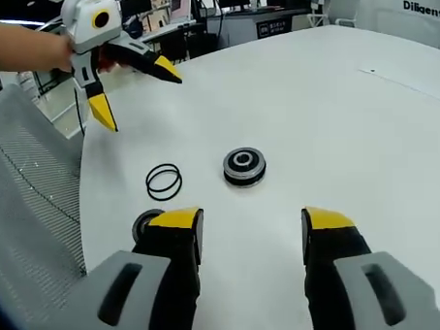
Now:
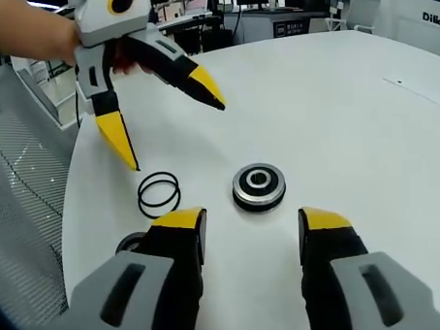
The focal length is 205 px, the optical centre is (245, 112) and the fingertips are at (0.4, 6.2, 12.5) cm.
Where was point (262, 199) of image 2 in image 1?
[246, 174]
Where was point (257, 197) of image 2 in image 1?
[242, 173]
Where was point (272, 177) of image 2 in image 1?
[254, 156]
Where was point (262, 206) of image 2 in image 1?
[248, 179]
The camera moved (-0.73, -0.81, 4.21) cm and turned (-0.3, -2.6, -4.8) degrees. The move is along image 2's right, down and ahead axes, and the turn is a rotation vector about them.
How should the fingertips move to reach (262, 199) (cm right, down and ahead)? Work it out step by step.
Match in image 1: (246, 174)
Lens distortion: too large to triangulate
Depth by eye ≈ 14.1 cm
Right of the camera ≈ 1.2 cm
Down from the camera ≈ 6.4 cm
From the fingertips = (right, down, depth) − fingertips = (1.2, 6.4, 14.1) − (0.4, 6.2, 12.5) = (0.8, 0.2, 1.6) cm
Would the fingertips close on that exact spot? no
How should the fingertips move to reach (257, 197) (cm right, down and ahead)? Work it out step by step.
Match in image 1: (242, 173)
Lens distortion: too large to triangulate
Depth by eye ≈ 14.3 cm
Right of the camera ≈ 0.9 cm
Down from the camera ≈ 6.3 cm
From the fingertips = (right, down, depth) − fingertips = (0.9, 6.3, 14.3) − (0.4, 6.2, 12.5) = (0.5, 0.1, 1.8) cm
Would the fingertips close on that exact spot? no
